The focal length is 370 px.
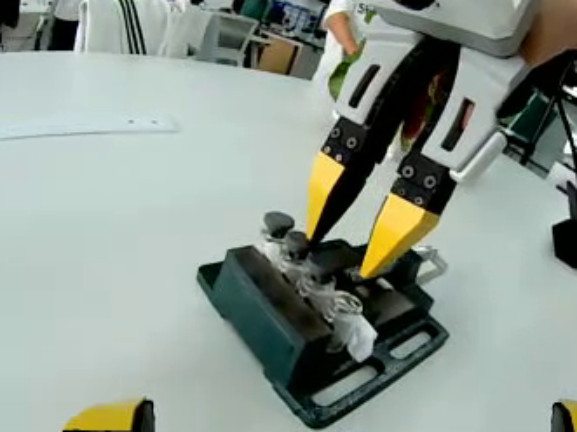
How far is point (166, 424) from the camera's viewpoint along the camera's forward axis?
0.507 feet

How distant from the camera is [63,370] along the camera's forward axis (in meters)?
0.157

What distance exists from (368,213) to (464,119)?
0.990ft

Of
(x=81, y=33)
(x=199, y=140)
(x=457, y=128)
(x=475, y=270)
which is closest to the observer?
(x=457, y=128)

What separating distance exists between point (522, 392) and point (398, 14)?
1.010ft

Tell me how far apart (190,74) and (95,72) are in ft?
0.874

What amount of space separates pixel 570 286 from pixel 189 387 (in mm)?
611

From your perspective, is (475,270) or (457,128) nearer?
(457,128)

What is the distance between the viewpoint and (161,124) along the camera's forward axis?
0.511 metres

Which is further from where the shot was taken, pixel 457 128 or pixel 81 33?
pixel 81 33

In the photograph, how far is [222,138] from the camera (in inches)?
21.55

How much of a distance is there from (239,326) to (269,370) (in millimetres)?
32

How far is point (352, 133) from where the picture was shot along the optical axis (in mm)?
185

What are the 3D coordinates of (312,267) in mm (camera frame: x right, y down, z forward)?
(13, 29, 203)

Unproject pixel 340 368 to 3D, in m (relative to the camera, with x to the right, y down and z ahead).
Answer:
(0.030, 0.092, 0.206)

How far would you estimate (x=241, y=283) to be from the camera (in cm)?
20.5

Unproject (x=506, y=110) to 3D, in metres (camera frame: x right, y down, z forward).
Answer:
(0.100, -0.053, 0.146)

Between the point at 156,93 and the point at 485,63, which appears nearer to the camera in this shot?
the point at 485,63

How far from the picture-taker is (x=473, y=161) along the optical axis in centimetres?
14.7

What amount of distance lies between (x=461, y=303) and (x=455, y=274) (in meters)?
0.058

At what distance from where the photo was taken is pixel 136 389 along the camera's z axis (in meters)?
0.166

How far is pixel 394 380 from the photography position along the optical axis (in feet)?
0.719

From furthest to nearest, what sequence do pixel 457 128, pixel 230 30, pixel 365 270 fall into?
pixel 230 30
pixel 365 270
pixel 457 128
